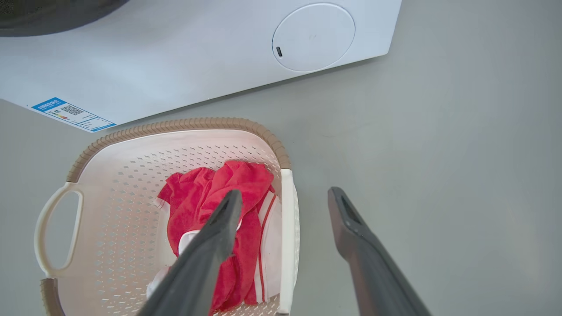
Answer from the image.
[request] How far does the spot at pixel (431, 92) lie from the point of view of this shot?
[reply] Roughly 33 cm
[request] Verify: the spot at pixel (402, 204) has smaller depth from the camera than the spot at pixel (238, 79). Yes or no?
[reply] Yes
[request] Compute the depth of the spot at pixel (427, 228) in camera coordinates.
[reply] Roughly 29 cm
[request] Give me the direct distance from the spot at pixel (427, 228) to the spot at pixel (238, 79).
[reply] Roughly 36 cm
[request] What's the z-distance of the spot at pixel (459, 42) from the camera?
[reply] Roughly 33 cm
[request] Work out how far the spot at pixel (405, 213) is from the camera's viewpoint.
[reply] Roughly 30 cm
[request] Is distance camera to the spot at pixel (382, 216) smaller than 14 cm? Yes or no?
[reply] No
